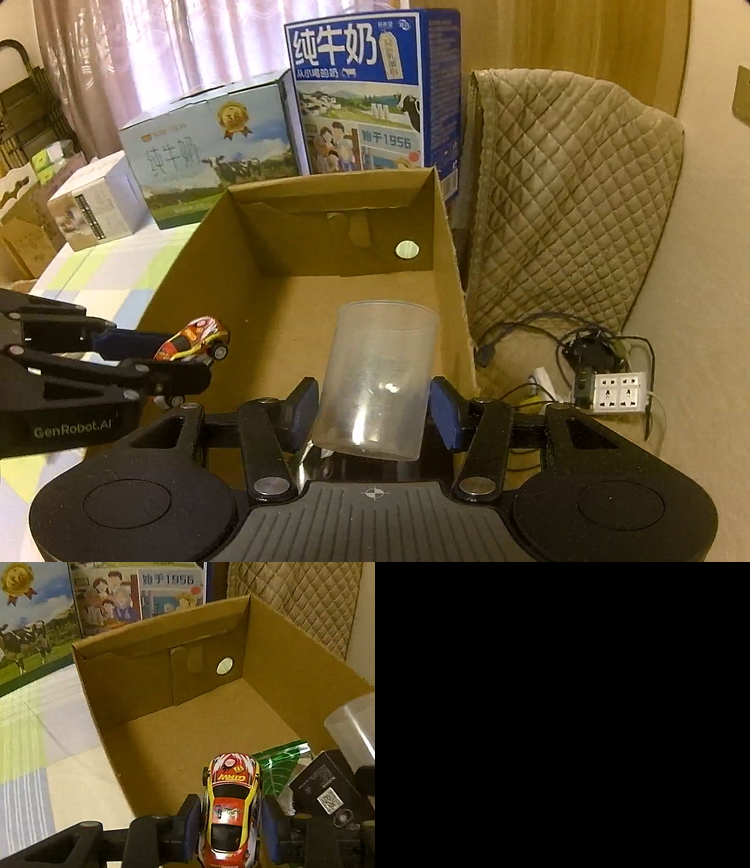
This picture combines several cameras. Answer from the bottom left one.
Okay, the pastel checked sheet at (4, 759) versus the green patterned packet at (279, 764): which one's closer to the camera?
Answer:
Should be the green patterned packet.
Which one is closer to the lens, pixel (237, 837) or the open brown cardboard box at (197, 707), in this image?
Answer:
That would be pixel (237, 837).
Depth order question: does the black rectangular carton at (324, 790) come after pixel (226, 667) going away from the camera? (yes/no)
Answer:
no
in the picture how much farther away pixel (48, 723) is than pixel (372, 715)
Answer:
8.8 inches.
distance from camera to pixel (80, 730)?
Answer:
About 15.5 inches from the camera.
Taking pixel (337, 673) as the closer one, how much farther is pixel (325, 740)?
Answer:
My estimate is 2.1 inches.
